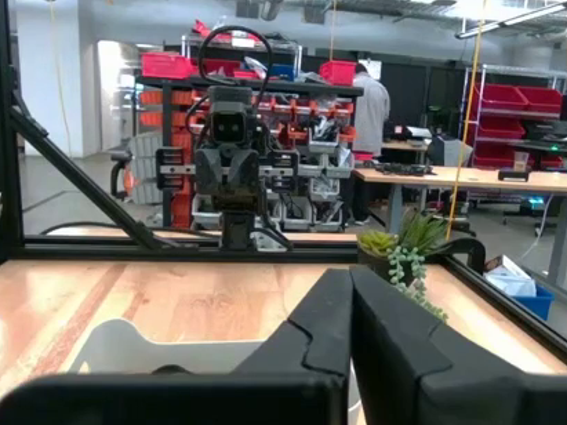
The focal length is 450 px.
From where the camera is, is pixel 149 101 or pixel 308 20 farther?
pixel 308 20

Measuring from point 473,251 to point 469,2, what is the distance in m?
4.701

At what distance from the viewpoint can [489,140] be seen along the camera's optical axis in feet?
11.472

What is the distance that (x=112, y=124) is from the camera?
5.148 m

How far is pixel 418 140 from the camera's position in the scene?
147.95 inches

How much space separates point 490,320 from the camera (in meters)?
0.570

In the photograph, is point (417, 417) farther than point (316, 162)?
No

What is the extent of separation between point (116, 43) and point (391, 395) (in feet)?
18.419

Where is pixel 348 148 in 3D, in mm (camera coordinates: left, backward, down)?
(-325, -2217, -321)

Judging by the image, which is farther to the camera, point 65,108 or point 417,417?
point 65,108

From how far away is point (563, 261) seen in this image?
265.3 cm

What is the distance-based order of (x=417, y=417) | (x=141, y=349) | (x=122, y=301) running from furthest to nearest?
(x=122, y=301) > (x=141, y=349) > (x=417, y=417)

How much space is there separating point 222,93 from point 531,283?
85.48 inches

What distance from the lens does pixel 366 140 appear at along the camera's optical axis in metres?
2.308

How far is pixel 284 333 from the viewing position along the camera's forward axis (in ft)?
0.233

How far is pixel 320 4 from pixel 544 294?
12.400ft

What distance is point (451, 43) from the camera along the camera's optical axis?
485.3 cm

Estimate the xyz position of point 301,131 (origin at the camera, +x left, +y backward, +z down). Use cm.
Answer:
(-9.1, -220.5, -40.0)

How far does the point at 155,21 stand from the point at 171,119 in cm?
307.6

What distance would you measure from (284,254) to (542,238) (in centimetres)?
358.8

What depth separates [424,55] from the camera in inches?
191.83

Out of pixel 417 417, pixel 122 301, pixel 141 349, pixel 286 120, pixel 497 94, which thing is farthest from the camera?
pixel 497 94

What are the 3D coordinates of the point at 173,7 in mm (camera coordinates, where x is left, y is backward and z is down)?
(1208, -4906, -2250)
